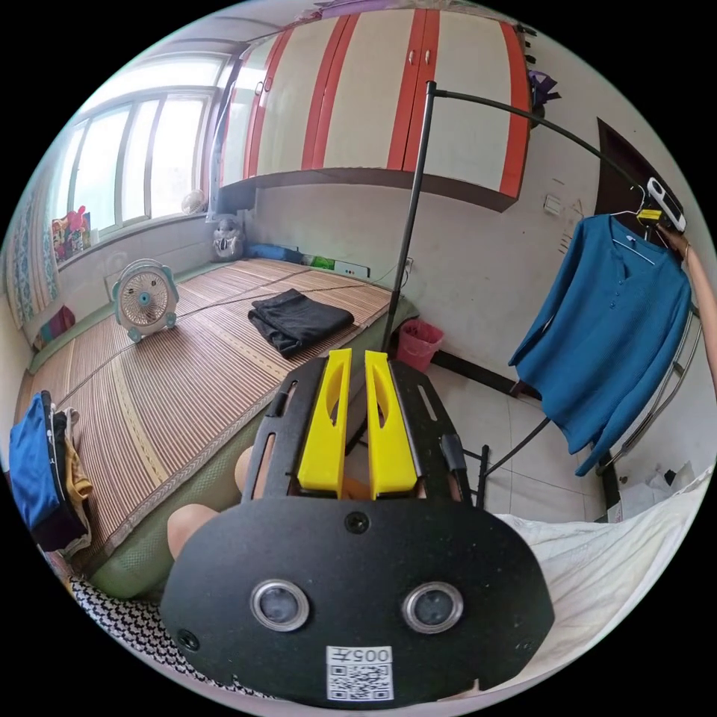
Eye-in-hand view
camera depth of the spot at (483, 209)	38.3 in
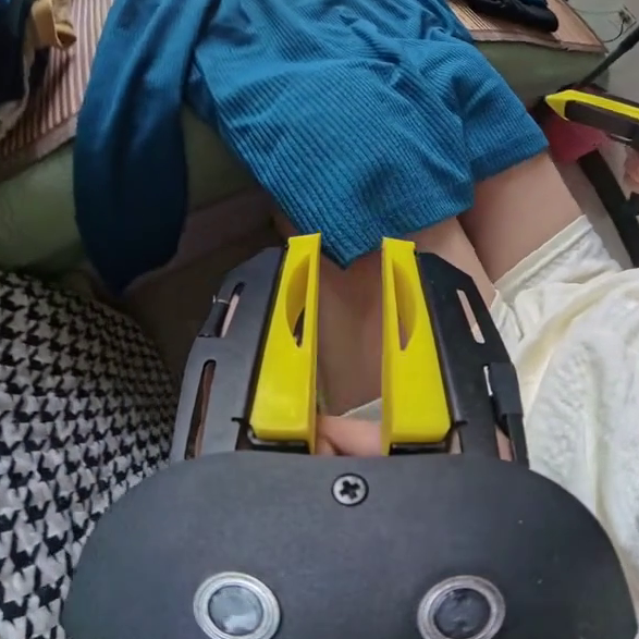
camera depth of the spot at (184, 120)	10.4 in
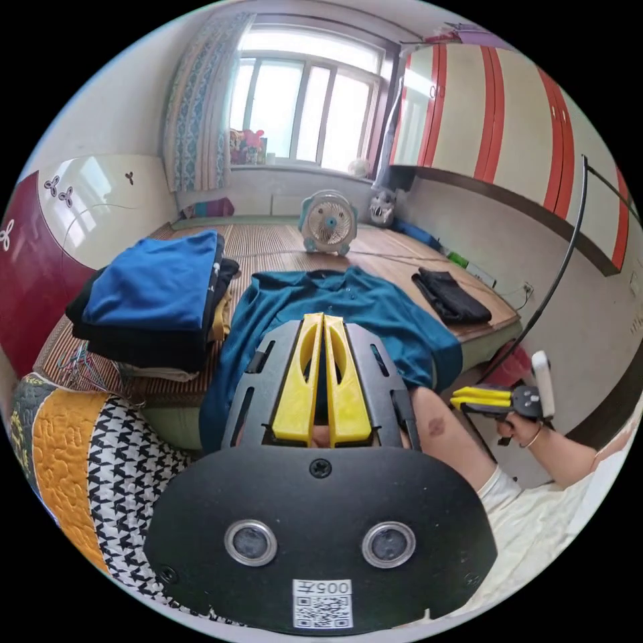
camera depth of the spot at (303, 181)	59.3 in
